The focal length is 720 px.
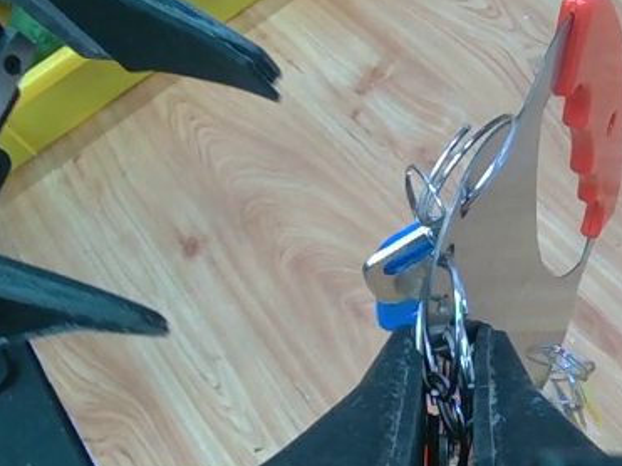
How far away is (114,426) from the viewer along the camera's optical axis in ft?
1.46

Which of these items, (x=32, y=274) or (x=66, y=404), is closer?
(x=32, y=274)

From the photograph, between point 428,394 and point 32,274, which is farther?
point 32,274

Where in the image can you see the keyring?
(440, 334)

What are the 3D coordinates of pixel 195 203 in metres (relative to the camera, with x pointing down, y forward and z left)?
(-0.019, 0.507, 0.074)

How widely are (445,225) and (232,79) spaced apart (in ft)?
0.29

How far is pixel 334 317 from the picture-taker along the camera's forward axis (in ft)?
1.42

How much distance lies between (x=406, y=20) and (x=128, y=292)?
271mm

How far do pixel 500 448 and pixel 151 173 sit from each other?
475 mm

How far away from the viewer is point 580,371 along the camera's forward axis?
0.35 meters

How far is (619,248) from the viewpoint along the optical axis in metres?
0.39

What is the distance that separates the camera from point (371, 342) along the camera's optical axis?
0.42m

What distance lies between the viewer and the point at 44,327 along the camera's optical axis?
19.5cm

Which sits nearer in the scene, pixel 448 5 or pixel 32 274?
pixel 32 274

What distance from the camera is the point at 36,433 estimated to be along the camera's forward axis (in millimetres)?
456

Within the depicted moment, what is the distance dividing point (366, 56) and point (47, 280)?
1.291 feet

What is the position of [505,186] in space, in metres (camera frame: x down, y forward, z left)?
(-0.009, 0.143, -0.040)

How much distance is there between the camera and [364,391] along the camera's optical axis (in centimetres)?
10.5
